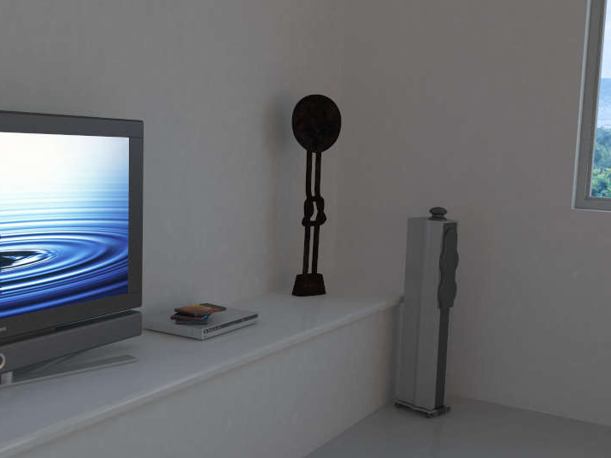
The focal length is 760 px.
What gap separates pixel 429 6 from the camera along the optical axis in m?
4.55

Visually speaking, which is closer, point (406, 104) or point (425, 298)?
point (425, 298)

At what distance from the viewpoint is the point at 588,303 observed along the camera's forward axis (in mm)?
4194

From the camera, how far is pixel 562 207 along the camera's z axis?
4.23 m

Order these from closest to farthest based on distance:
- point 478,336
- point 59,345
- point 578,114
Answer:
point 59,345 → point 578,114 → point 478,336

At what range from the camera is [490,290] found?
448 centimetres

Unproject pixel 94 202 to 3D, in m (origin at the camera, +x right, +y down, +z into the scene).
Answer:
(-0.78, -0.10, 2.84)

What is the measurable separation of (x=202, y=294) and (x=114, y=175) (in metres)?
1.08

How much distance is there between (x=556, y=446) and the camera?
387cm

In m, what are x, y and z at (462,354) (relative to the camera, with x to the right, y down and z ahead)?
(0.96, 0.77, 4.60)

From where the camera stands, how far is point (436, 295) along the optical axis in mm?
4164

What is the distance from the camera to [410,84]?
4.64 metres

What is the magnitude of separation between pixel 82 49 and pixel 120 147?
45cm

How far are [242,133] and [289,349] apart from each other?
1220mm

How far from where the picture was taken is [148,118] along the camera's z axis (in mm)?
3399

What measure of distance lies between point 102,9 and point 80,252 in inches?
40.3

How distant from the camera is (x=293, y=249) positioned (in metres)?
4.56

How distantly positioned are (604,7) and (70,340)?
3.29m

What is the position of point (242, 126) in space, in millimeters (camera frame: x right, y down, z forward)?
(-331, -541, 4009)

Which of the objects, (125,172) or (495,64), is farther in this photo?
(495,64)

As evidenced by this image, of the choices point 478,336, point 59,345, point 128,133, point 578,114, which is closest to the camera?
point 59,345

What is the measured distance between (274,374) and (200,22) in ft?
5.56
